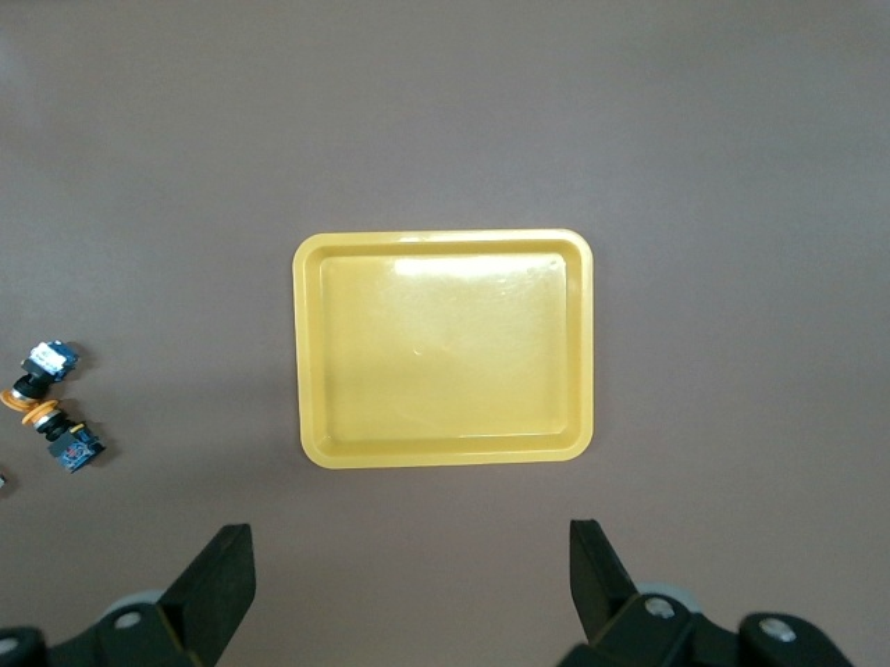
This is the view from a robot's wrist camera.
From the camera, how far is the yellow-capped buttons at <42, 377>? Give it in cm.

I'd say 58.8cm.

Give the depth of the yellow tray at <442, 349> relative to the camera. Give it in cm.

The depth is 62.7cm.

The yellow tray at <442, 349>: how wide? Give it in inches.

13.1in wide.

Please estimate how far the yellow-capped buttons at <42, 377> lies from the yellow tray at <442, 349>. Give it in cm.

They're about 44.4cm apart.

